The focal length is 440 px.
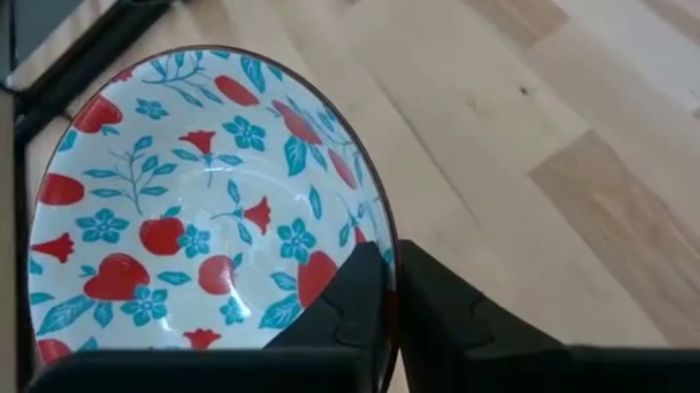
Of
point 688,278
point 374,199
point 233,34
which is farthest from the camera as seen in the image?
point 233,34

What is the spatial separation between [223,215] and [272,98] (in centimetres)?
4.8

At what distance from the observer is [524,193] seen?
10.73 inches

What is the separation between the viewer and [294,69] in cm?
40.5

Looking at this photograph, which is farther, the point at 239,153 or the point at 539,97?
the point at 539,97

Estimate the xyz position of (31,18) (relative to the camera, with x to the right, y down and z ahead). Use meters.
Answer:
(-2.136, -1.197, 2.859)

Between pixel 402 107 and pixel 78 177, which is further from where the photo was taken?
pixel 402 107

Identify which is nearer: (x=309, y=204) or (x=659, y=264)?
(x=309, y=204)

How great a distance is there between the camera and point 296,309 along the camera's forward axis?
13.8cm

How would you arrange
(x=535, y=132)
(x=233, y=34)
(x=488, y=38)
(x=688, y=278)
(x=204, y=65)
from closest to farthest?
1. (x=204, y=65)
2. (x=688, y=278)
3. (x=535, y=132)
4. (x=488, y=38)
5. (x=233, y=34)

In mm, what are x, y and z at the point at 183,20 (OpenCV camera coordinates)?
(-203, -214, 521)

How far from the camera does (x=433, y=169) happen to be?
0.307m

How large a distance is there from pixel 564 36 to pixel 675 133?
0.313 feet

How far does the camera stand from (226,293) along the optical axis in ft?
0.487

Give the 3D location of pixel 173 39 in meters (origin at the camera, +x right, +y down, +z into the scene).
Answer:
(-0.212, -0.189, 0.518)

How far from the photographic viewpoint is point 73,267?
14.0cm

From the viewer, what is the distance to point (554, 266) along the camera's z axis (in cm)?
25.2

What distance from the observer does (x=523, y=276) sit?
0.846 ft

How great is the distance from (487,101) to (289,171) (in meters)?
0.211

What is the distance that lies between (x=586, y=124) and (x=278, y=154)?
217 millimetres

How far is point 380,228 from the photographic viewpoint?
0.326ft

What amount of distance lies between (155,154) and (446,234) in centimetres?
19.6

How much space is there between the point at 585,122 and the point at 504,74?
6.5 cm
